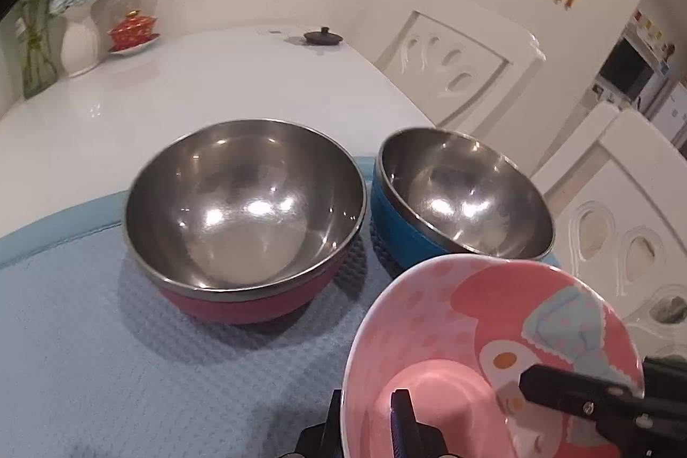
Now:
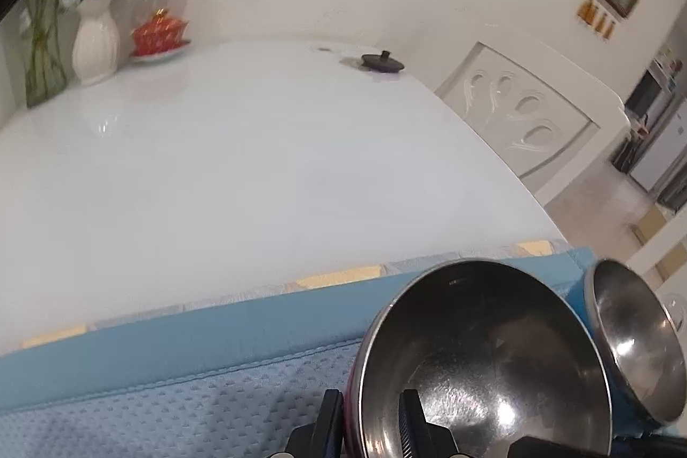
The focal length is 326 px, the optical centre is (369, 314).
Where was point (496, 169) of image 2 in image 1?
[400, 107]
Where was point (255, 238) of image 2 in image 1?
hidden
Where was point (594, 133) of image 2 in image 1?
[507, 69]
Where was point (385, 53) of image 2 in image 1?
[324, 29]
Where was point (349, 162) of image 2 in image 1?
[252, 108]
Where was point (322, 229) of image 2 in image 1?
hidden
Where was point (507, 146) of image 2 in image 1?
[433, 97]
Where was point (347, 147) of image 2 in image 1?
[255, 99]
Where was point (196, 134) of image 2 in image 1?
[146, 103]
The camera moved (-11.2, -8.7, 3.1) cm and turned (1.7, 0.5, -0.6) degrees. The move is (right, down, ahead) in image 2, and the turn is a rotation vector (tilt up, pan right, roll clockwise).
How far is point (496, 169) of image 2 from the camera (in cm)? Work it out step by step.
Match in image 1: (400, 107)
Lens distortion: too large to triangulate
Depth by eye: about 34.1 cm
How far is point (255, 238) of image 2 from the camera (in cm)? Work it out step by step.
Match in image 1: hidden, so can't triangulate
Depth by eye: about 19.9 cm
